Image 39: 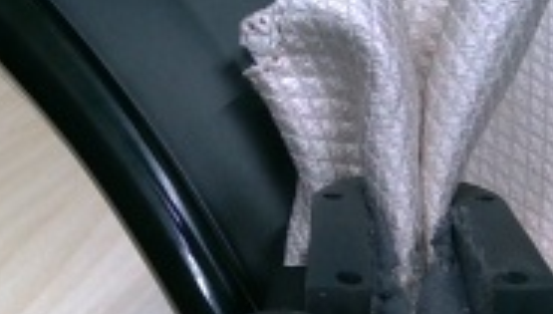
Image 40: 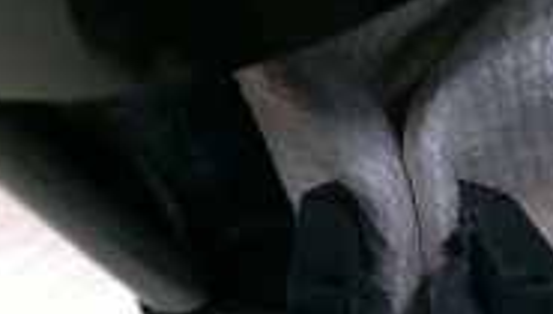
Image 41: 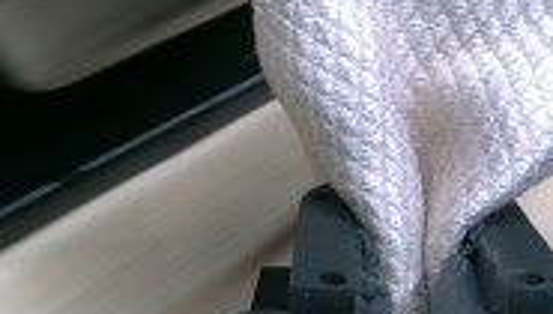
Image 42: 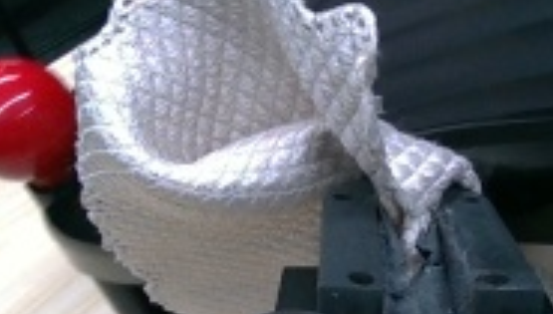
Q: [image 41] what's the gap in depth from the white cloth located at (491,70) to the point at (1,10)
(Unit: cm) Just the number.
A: 13.5
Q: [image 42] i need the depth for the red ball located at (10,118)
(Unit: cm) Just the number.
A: 16.8
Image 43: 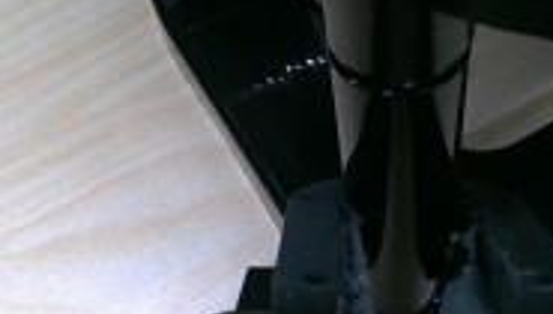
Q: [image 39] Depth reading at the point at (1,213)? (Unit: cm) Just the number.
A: 29.2
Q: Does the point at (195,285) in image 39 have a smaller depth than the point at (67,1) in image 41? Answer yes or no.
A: yes
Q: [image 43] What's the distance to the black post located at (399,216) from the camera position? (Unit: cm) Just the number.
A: 8.7
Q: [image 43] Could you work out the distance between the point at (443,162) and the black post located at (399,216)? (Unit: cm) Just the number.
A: 1.0
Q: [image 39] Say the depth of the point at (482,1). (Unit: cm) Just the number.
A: 11.3
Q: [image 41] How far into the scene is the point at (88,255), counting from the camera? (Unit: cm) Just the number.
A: 17.6
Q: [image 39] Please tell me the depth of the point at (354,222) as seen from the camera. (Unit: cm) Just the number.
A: 9.3
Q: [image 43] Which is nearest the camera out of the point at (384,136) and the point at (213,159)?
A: point at (384,136)
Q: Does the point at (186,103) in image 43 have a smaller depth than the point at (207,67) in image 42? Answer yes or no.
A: no
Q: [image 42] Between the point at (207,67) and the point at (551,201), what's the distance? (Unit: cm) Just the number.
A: 7.0
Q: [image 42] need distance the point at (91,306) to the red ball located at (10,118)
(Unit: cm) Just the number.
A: 15.6
